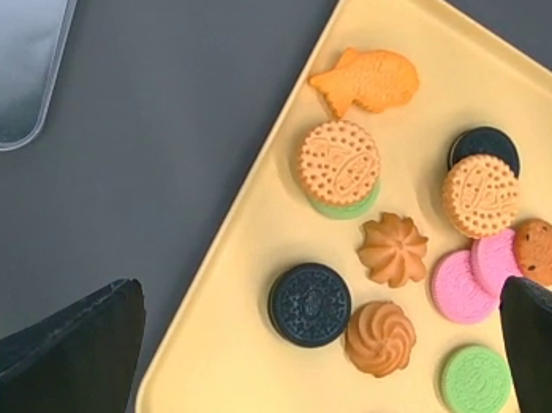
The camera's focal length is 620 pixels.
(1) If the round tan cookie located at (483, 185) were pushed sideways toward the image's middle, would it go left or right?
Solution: Left.
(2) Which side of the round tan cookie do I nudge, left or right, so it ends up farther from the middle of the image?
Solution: Left.
